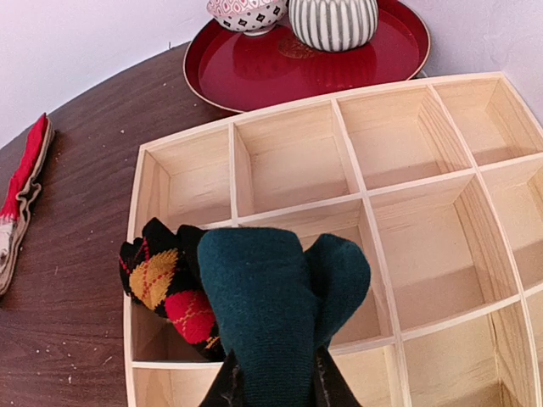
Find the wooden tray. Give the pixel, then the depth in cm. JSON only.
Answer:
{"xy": [331, 100], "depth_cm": 21.0}

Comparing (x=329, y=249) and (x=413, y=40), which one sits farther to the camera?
(x=413, y=40)

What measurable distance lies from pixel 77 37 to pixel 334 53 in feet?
1.33

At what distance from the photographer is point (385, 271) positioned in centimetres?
14.8

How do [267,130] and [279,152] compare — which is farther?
[279,152]

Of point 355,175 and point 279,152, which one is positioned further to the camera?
point 279,152

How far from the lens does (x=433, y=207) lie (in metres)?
0.20

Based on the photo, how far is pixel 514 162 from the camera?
0.16 meters

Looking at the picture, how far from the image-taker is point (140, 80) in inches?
14.82

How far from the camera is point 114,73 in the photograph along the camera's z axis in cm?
42.0

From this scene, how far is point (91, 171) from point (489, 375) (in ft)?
1.48

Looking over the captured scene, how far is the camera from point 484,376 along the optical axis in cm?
13.9

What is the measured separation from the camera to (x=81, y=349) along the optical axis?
0.21 meters

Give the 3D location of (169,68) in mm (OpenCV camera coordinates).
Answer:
(-155, -194, 370)

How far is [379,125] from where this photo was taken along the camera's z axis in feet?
0.80

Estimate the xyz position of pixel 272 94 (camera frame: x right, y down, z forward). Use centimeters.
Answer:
(-0.3, -11.4, 29.3)

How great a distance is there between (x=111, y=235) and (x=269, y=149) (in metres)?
0.18

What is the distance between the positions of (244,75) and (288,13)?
11.6cm
